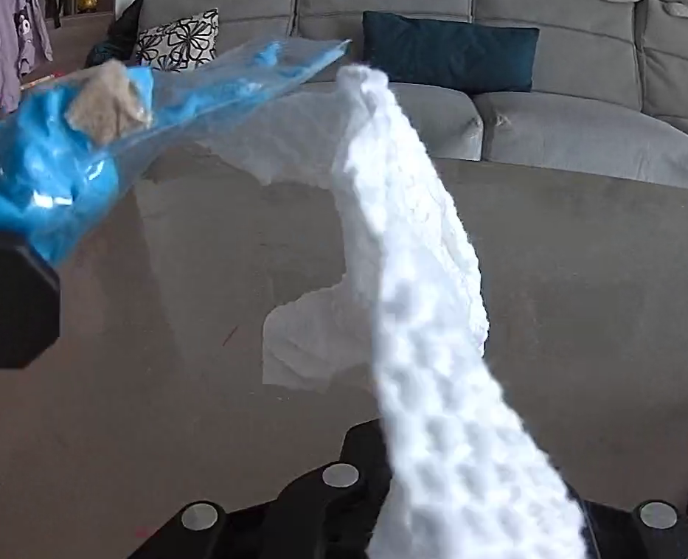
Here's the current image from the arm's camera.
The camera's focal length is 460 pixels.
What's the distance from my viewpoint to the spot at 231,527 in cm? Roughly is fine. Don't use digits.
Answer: seven centimetres
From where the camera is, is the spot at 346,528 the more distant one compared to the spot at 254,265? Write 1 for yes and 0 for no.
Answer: 0
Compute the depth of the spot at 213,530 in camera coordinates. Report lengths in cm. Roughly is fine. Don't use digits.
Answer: seven centimetres
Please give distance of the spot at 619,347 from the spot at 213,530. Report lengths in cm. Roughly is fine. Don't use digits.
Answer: thirty centimetres
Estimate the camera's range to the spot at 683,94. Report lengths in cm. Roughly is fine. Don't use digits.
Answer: one hundred forty centimetres
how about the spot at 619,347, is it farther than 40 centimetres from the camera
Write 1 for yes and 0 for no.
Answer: 0
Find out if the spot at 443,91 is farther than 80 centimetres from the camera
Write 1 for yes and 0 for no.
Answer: 1
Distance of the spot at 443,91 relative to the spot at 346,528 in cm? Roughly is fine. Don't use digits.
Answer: one hundred fifty-five centimetres
